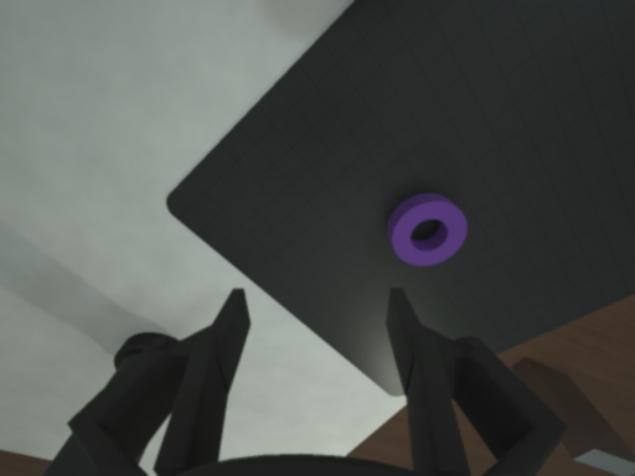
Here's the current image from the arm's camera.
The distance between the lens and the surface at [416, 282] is 289 mm.
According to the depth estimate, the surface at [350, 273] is 284 mm from the camera.
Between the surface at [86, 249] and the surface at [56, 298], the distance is 87 mm.
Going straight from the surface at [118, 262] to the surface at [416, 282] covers 308 mm.
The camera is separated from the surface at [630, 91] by 201 mm.
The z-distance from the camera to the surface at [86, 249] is 274 mm.
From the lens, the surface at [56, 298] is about 306 mm away.
